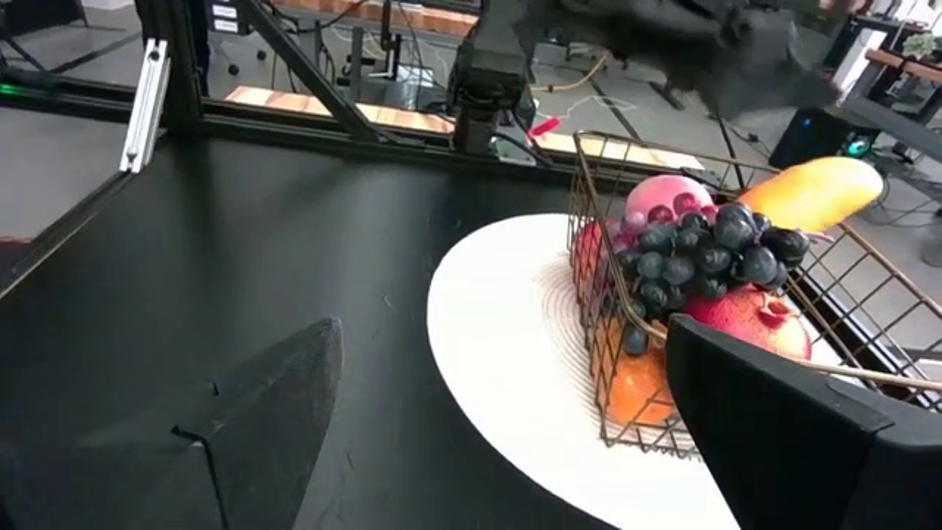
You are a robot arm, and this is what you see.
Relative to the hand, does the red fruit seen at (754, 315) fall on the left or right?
right
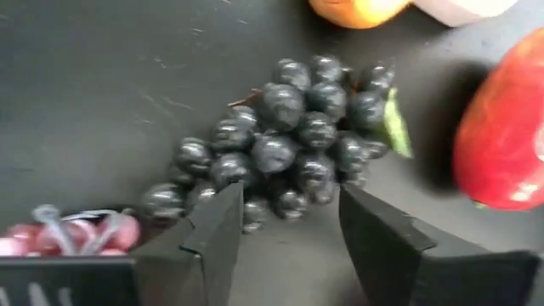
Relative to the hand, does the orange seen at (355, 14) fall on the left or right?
right
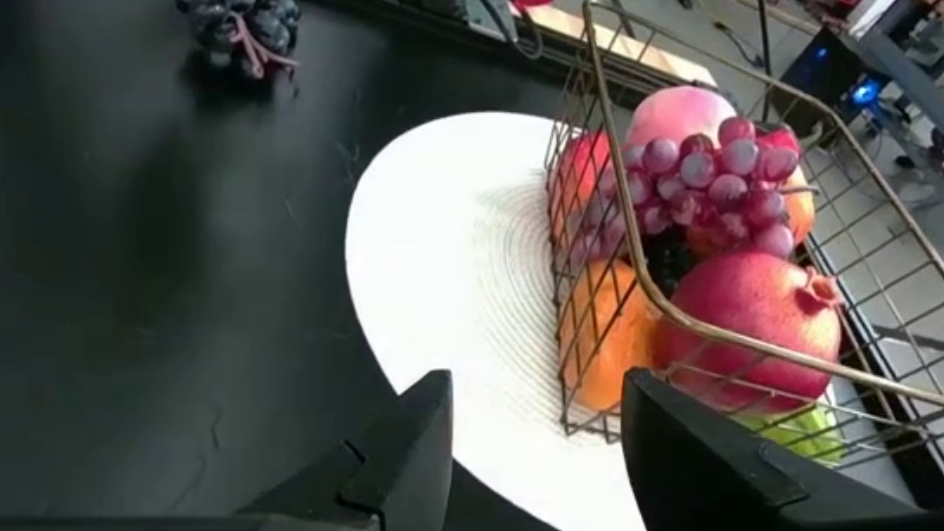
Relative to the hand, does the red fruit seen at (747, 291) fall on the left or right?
right
